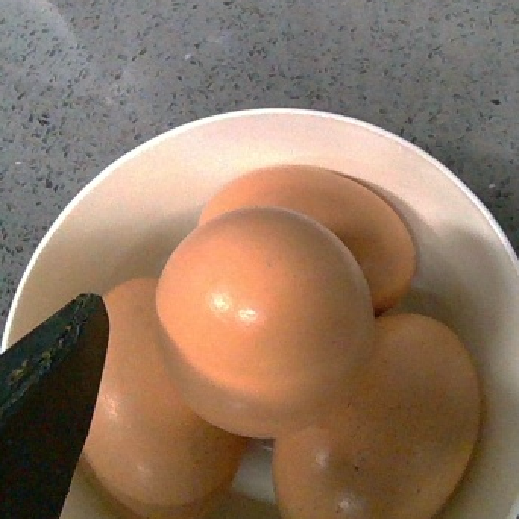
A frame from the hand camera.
<question>How far is it, along the gripper's heading, from the fingertips to the bowl near (119, 231)? Use centimeters.</question>
<answer>Approx. 5.1 centimetres</answer>
<question>Relative to the gripper, how far over to the left or right is the bowl near (119, 231)? Use centimeters.</question>
<answer>5.2 centimetres to the left</answer>
